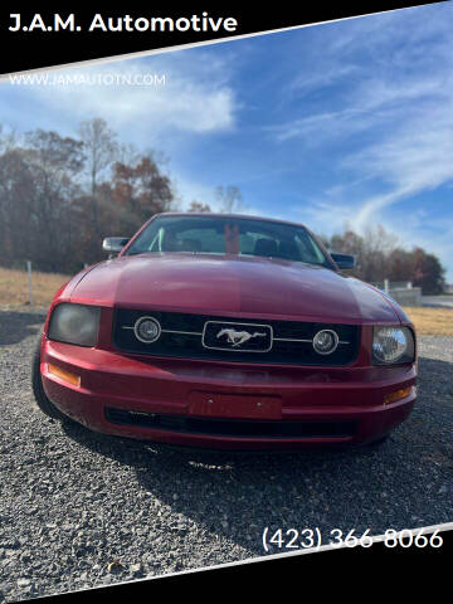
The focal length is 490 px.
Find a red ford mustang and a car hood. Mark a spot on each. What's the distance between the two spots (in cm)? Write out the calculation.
Red ford mustang: pixel (225, 339), depth ≈ 229.5 cm
Car hood: pixel (232, 287), depth ≈ 245.4 cm
Gap in the image plane ≈ 24.7 cm
Depth gap = 245.4 − 229.5 = 15.9 cm
Straight-line distance = √(gap in the image plane² + depth gap²) = √(24.7² + 15.9²) = 29.4 cm
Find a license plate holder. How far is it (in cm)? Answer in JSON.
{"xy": [234, 405], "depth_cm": 216.8}
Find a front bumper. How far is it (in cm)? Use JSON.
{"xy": [227, 400], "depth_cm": 216.5}
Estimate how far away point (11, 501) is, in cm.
223.1
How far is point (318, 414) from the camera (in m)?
2.23
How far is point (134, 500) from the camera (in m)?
2.28
